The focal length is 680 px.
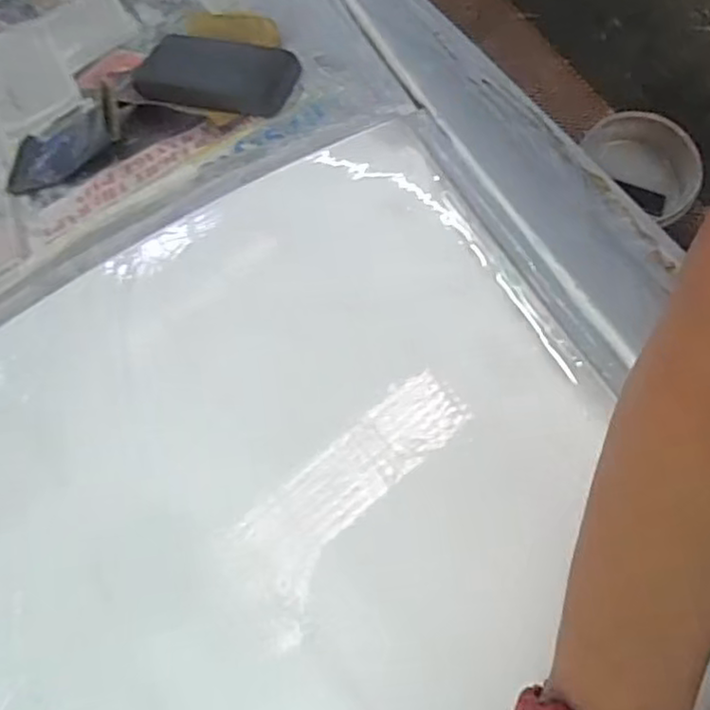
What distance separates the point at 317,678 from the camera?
437 mm

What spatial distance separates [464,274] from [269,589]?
24.7 cm

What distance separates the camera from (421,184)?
0.508m

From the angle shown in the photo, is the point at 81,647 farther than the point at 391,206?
No

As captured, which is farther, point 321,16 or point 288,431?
point 321,16

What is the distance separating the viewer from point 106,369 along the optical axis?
50.4 centimetres

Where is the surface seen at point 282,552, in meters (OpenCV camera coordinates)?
(-0.045, 0.131, 0.470)

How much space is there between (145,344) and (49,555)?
0.146m

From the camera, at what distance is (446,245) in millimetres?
483

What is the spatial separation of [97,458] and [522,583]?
0.971ft

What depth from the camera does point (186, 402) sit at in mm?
498

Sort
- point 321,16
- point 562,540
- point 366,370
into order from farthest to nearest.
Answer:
point 321,16 → point 366,370 → point 562,540

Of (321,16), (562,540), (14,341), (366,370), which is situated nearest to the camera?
(562,540)

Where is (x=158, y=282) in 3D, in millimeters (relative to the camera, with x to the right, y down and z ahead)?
(-140, -54, 519)

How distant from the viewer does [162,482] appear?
48.9 centimetres

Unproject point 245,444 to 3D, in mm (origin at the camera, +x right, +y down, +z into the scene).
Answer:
(-73, 61, 491)

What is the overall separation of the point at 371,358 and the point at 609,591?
0.237 metres

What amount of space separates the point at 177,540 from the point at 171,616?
0.046 meters

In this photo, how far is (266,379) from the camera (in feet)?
1.617

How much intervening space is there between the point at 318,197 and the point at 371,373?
5.62 inches

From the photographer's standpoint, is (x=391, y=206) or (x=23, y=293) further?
(x=23, y=293)

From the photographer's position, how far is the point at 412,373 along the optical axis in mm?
475

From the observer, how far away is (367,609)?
0.448 meters
